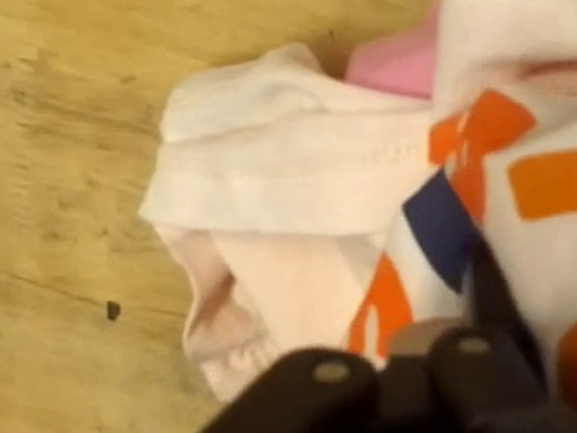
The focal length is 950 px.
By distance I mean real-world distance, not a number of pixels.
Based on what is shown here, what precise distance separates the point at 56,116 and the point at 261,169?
0.09 m

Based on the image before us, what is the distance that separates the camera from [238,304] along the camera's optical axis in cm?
26.1

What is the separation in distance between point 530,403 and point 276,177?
0.423 feet

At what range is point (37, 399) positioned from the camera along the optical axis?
0.33 meters

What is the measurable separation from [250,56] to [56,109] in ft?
0.22

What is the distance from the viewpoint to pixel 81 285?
30.8 centimetres

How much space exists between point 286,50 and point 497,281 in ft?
0.37

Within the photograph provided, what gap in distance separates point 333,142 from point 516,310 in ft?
0.30

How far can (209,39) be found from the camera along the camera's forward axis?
26.0cm

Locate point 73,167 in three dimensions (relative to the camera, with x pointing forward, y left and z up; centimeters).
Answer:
(29.4, 6.2, 1.5)

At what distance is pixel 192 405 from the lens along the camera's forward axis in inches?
12.00

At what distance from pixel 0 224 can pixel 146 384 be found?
0.07 m

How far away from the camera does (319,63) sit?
246 millimetres

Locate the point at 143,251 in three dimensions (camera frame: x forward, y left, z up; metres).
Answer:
(0.294, 0.042, -0.010)

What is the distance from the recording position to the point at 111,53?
0.28 m

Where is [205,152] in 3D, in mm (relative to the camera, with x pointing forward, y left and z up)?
(237, 19, 16)

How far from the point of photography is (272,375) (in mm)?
121

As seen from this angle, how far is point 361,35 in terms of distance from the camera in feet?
0.79
